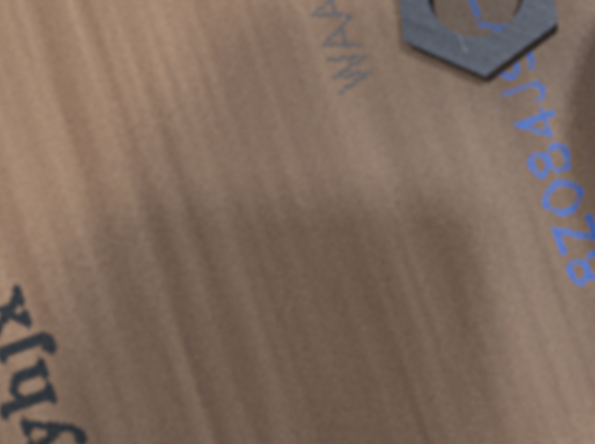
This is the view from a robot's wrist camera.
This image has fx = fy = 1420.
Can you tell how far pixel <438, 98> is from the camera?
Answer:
It's roughly 24.6 centimetres from the lens.
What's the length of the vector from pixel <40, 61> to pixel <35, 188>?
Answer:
About 2.3 centimetres apart.
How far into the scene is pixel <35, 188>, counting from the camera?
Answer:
It's 25.9 centimetres away.
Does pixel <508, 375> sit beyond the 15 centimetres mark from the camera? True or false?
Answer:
True.
